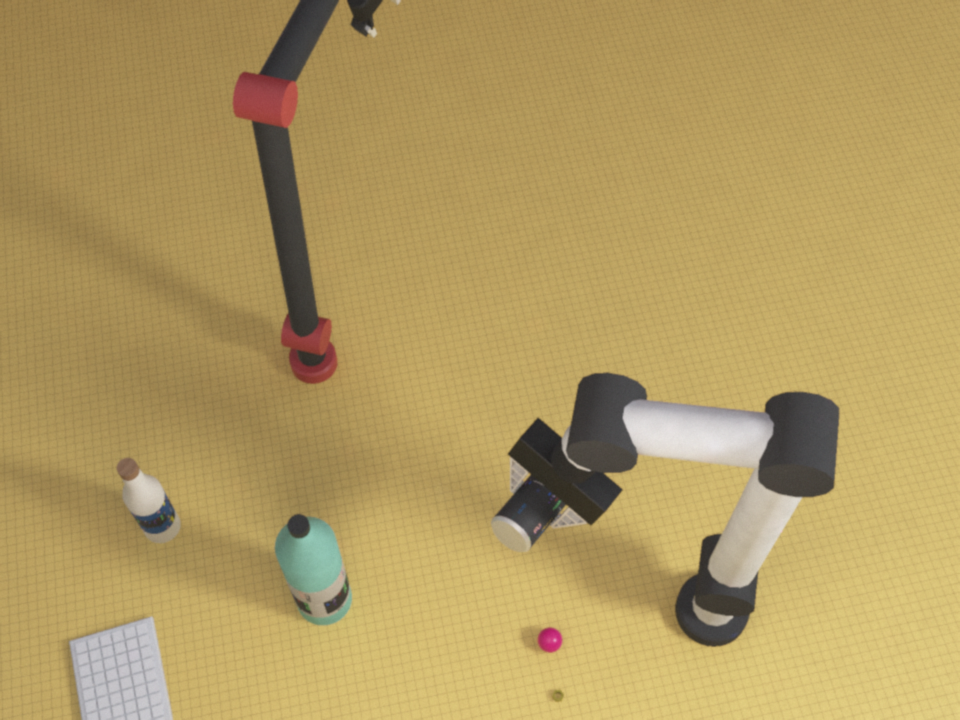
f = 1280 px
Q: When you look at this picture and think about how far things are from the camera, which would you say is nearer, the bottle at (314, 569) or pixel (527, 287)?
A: The bottle at (314, 569).
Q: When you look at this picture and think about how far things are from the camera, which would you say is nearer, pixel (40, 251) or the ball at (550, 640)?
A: The ball at (550, 640).
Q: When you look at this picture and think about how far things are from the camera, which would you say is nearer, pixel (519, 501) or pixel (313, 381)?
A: Pixel (519, 501).
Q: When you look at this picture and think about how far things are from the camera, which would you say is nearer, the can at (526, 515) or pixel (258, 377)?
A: The can at (526, 515).
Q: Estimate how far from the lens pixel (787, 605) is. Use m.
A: 2.02 m.
